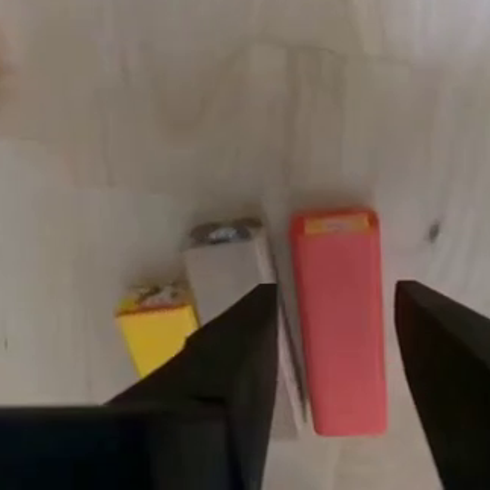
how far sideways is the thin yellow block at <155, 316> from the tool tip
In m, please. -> 0.049 m left.
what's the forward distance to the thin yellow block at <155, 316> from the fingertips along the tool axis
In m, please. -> Around 0.025 m.
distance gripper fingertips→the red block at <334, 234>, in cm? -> Around 2.7 cm.
